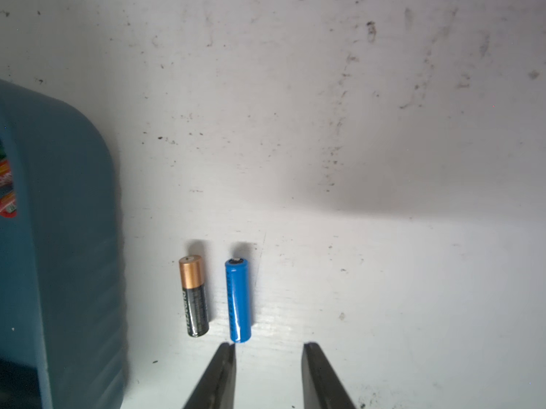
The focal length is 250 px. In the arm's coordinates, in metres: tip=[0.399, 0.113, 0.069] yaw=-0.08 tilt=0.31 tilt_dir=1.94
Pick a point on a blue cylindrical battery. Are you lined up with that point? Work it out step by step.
Blue cylindrical battery: pixel (239, 300)
Going straight down, the gripper lands at: (277, 284)
Gap right in the image ≈ -0.022 m
Gap up in the image ≈ -0.006 m
Image right, in the arm's axes = (cos(yaw), sin(yaw)) = (cos(-0.08), sin(-0.08)) = (0.997, -0.080)
Image up, in the arm's axes = (-sin(yaw), cos(yaw)) = (0.080, 0.997)
Move = gap right × image right + gap up × image up = -0.022 × (0.997, -0.080) + (-0.006) × (0.080, 0.997) = (-0.022, -0.004) m
New position = tip + move = (0.399, 0.113) + (-0.022, -0.004) = (0.377, 0.109) m
Distance to move = √((-0.022)² + (-0.004)²) = 0.022 m
Lined up (within 0.02 m)? 0.022 ≥ 0.02, so no
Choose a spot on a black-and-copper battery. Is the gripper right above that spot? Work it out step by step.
Black-and-copper battery: pixel (194, 297)
Going straight down, the gripper lands at: (277, 284)
Gap right in the image ≈ -0.050 m
Gap up in the image ≈ -0.006 m
Image right, in the arm's axes = (cos(yaw), sin(yaw)) = (cos(-0.08), sin(-0.08)) = (0.997, -0.080)
Image up, in the arm's axes = (-sin(yaw), cos(yaw)) = (0.080, 0.997)
Move = gap right × image right + gap up × image up = -0.050 × (0.997, -0.080) + (-0.006) × (0.080, 0.997) = (-0.050, -0.002) m
New position = tip + move = (0.399, 0.113) + (-0.050, -0.002) = (0.349, 0.111) m
Distance to move = √((-0.050)² + (-0.002)²) = 0.050 m
Lined up (within 0.02 m)? 0.050 ≥ 0.02, so no
